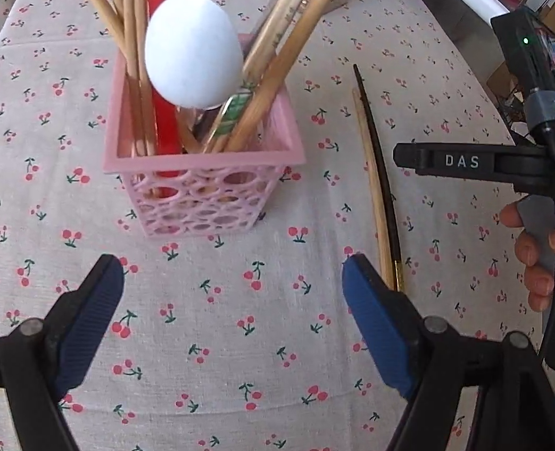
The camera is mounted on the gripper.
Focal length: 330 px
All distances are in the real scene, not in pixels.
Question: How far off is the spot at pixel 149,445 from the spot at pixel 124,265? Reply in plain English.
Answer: They're about 11.6 cm apart.

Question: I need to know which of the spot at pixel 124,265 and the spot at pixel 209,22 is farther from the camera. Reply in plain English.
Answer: It would be the spot at pixel 124,265.

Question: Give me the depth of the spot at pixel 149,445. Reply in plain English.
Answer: Approximately 15.2 cm.

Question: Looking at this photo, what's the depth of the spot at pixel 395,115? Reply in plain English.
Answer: It's roughly 28.6 cm from the lens.

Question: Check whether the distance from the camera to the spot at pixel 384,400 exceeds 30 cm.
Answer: no

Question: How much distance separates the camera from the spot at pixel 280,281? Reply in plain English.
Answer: Estimated at 20.8 cm.

